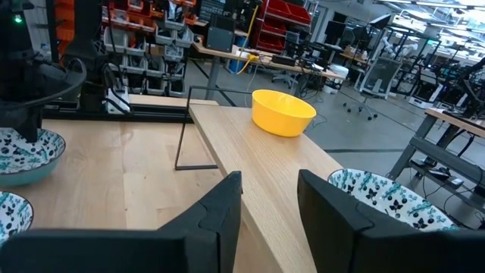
[request] Rotating the image by a half turn, which half holds the patterned mini bowl at (16, 207), right or left?
[reply] Right
[request] Would someone who claims the patterned mini bowl at (16, 207) lies right of the image centre be mistaken?
[reply] Yes
